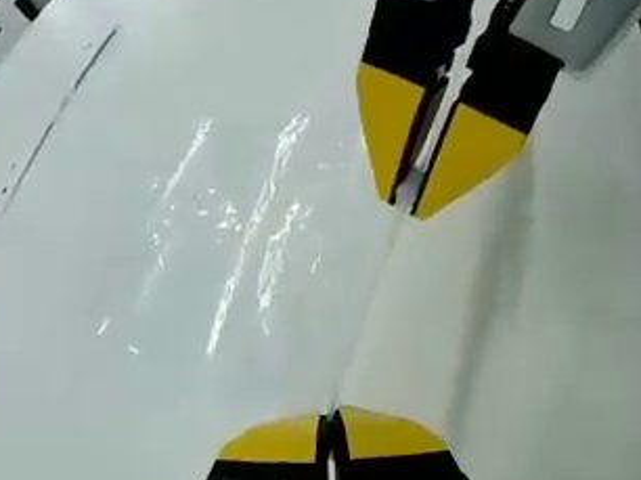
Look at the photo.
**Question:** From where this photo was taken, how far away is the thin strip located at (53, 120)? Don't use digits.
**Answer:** Eighteen inches

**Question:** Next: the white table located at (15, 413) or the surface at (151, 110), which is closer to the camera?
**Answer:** The white table located at (15, 413)

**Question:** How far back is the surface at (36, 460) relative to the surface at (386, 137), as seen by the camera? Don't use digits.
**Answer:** Four inches

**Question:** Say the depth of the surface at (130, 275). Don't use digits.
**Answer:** Eleven inches

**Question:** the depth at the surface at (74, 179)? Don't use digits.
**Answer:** Fourteen inches

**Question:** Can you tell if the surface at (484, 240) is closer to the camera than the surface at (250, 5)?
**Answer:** Yes

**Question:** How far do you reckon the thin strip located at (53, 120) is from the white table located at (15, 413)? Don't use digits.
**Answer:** Fourteen inches

